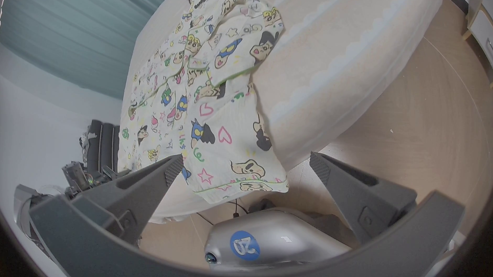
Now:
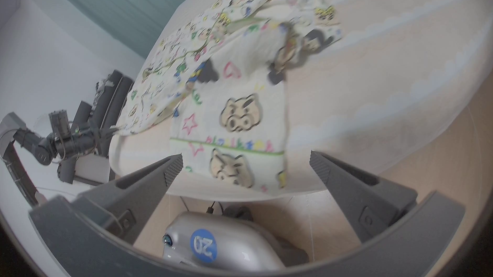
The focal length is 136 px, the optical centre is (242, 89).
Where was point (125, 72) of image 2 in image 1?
[103, 119]
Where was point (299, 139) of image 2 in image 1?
[279, 113]
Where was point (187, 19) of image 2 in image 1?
[153, 49]
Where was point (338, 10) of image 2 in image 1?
[280, 10]
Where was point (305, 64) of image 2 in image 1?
[266, 60]
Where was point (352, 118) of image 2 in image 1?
[309, 86]
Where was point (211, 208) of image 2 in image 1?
[236, 213]
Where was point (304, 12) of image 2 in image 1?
[255, 19]
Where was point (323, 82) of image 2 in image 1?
[282, 69]
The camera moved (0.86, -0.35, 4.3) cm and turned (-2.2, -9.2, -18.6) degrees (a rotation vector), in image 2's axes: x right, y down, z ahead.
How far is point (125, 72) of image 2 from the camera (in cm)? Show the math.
In image 1: (103, 119)
Lens distortion: too large to triangulate
Estimated depth ≈ 166.1 cm
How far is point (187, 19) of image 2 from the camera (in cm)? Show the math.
In image 1: (153, 49)
Lens distortion: too large to triangulate
Estimated depth ≈ 53.8 cm
